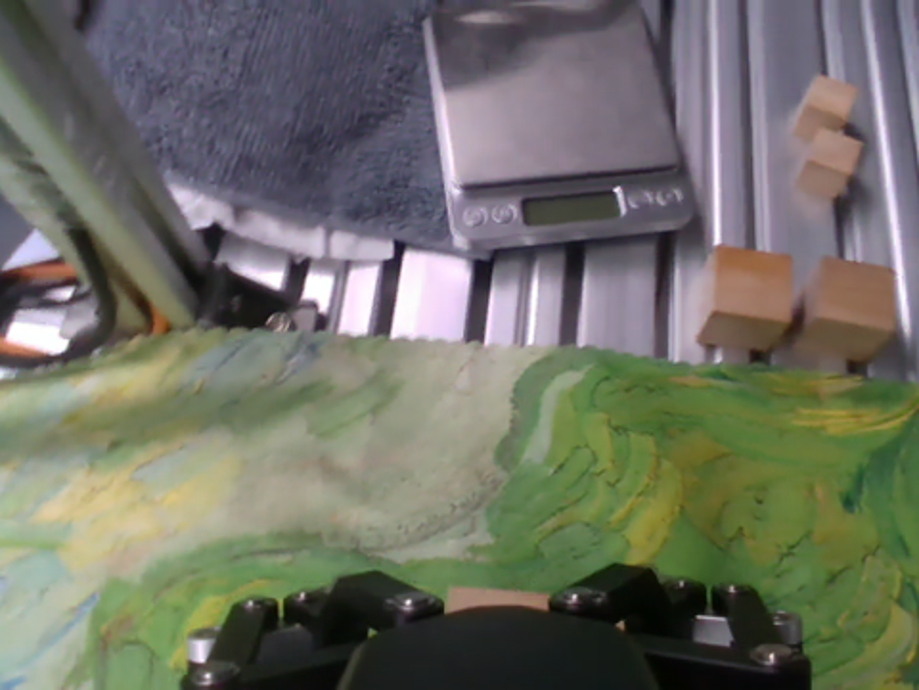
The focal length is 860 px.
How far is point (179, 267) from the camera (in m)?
0.301
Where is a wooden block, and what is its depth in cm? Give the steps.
Location: (822, 114)
Edges: (800, 103), (847, 119)
Size in the image = √((847 − 800)² + (119 − 103)²) = 50 px
Physical size ≈ 2.2 cm
Distance from the camera = focal length × physical size ÷ size in the image = 860 × 2.2 ÷ 50 = 37.8 cm
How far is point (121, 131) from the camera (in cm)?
24.2
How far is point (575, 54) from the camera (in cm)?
39.7
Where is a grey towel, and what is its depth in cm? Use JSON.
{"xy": [272, 87], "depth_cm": 37.2}
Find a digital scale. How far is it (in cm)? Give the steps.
Location: (563, 165)
Edges: (439, 131), (667, 107)
Size in the image = √((667 − 439)² + (131 − 107)²) = 229 px
Physical size ≈ 10.3 cm
Distance from the camera = focal length × physical size ÷ size in the image = 860 × 10.3 ÷ 229 = 38.7 cm
